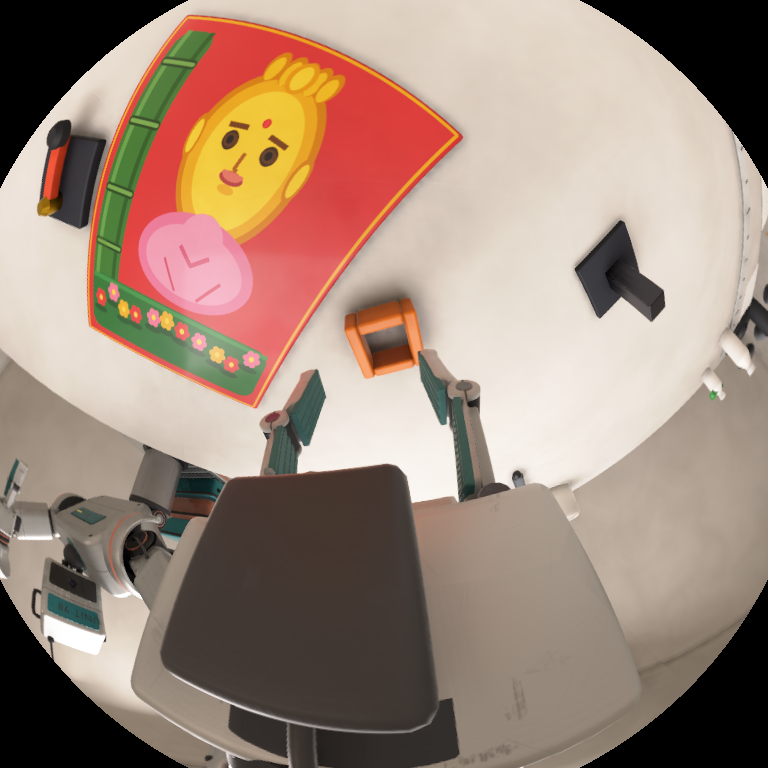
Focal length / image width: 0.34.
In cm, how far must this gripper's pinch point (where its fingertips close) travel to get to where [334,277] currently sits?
9.1

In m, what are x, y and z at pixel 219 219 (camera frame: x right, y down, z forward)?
(-0.122, -0.122, 0.139)

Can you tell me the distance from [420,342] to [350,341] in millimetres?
59

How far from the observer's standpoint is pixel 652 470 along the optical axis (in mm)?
1074

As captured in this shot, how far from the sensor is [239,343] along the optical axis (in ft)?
0.720

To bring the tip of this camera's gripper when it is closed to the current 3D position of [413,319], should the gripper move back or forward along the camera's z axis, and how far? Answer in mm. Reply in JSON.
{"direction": "forward", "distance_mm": 29}

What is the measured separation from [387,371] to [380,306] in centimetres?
6.0

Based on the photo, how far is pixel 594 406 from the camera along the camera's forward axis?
0.390 m

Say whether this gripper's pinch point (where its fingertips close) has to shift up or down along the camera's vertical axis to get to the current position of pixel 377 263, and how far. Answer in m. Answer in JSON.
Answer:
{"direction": "up", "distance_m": 0.096}

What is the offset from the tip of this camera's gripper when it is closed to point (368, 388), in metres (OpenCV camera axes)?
(-0.008, 0.004, 0.116)

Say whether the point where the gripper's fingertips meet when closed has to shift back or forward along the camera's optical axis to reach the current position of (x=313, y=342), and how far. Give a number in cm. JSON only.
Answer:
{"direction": "forward", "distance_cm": 6.5}

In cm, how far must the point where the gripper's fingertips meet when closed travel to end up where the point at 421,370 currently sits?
3.7

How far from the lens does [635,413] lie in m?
0.464

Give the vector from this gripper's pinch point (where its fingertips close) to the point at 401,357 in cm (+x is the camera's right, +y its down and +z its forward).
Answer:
(2.5, -2.5, 6.5)

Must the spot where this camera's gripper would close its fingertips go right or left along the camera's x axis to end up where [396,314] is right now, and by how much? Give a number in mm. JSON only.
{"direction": "right", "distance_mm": 19}

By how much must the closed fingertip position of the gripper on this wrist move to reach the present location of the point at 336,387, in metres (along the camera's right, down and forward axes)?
(-0.043, 0.003, 0.110)

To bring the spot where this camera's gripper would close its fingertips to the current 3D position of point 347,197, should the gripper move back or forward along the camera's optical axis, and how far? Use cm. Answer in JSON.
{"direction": "back", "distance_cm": 2.6}

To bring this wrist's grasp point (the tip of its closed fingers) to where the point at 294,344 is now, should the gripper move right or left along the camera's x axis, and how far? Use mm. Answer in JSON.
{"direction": "left", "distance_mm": 76}

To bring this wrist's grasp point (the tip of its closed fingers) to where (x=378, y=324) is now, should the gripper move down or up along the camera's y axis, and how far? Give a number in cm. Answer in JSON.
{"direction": "up", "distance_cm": 4.8}

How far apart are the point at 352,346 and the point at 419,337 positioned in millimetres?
57
